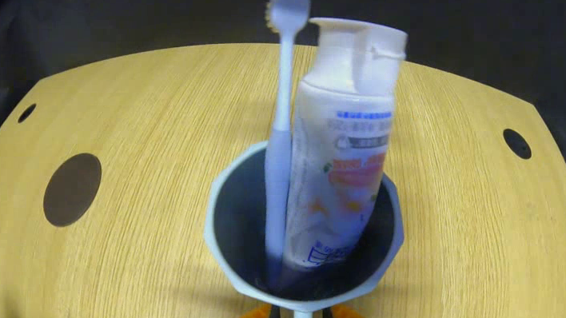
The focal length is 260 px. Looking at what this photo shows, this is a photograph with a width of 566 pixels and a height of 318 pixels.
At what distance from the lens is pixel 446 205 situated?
0.202 meters

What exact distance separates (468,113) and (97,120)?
499 mm

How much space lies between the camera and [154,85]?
0.307 m

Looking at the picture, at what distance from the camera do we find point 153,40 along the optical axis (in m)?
0.326

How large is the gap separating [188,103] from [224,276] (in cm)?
21.7

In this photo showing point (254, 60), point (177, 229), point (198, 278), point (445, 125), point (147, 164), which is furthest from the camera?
point (254, 60)

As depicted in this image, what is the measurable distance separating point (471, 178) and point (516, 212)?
0.081 m

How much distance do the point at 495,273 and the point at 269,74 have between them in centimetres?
36.2

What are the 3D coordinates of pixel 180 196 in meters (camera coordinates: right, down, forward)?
(-0.091, 0.035, 0.210)

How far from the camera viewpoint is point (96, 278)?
0.161 meters

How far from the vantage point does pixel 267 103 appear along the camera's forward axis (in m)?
0.277

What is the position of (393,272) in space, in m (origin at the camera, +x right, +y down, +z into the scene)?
(0.088, 0.099, 0.169)

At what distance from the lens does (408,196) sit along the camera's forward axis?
0.683ft

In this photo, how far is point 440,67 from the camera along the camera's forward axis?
0.318m

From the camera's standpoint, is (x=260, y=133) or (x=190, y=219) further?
(x=260, y=133)

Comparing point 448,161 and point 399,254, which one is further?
point 448,161

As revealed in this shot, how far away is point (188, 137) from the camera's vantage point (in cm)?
24.9

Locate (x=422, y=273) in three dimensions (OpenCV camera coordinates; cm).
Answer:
(11.5, 10.3, 16.6)

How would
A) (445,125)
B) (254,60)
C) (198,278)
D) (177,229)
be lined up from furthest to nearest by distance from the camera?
1. (254,60)
2. (445,125)
3. (177,229)
4. (198,278)

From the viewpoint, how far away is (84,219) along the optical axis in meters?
0.194

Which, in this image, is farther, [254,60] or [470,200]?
[254,60]

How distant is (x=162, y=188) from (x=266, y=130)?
0.387ft

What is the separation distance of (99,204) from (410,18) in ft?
1.366
